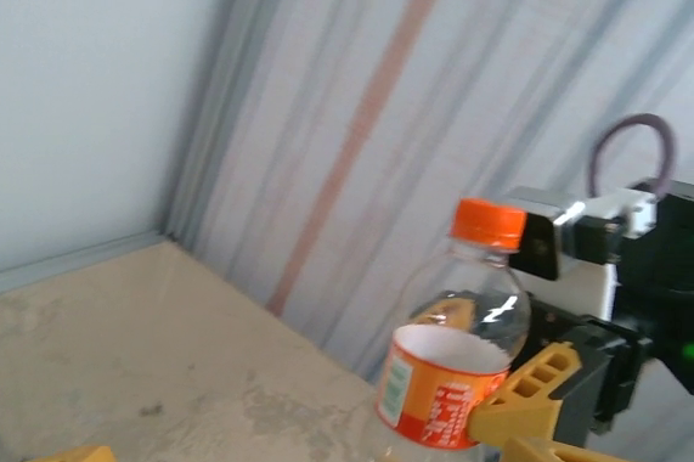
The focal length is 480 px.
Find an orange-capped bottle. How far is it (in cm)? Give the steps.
Location: (463, 308)
Edges: (391, 339), (504, 377)
Size in the image = √((504 − 391)² + (377 − 339)²) = 119 px
True size ≈ 5.4 cm
Depth = focal length × true size ÷ size in the image = 480 × 5.4 ÷ 119 = 21.8 cm
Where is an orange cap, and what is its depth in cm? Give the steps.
Location: (481, 223)
Edges: (456, 215), (522, 232)
Size in the image = √((522 − 456)² + (232 − 215)²) = 68 px
True size ≈ 2.9 cm
Depth = focal length × true size ÷ size in the image = 480 × 2.9 ÷ 68 = 20.5 cm
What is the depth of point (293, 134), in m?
0.807
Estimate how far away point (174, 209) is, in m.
0.958
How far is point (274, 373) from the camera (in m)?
0.725
